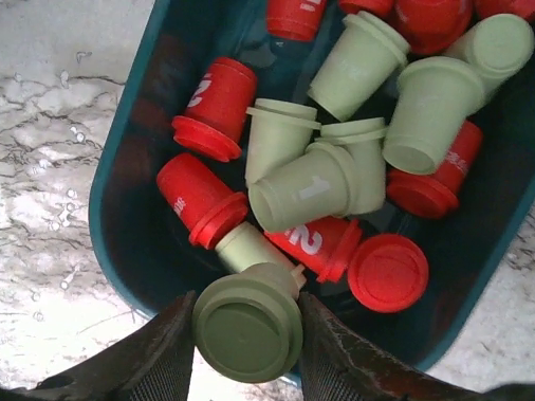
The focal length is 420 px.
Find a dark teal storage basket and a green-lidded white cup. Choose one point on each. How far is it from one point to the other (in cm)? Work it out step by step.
Dark teal storage basket: pixel (148, 259), depth: about 20.0 cm
Green-lidded white cup: pixel (442, 89), depth: about 17.1 cm
Difference in the image plane: about 14.7 cm
Depth difference = 20.0 - 17.1 = 2.9 cm
Total distance = sqrt(difference in the image plane^2 + depth difference^2) = sqrt(14.7^2 + 2.9^2) = 15.0 cm
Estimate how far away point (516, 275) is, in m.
0.229
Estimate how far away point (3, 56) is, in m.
0.230
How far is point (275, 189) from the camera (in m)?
0.180
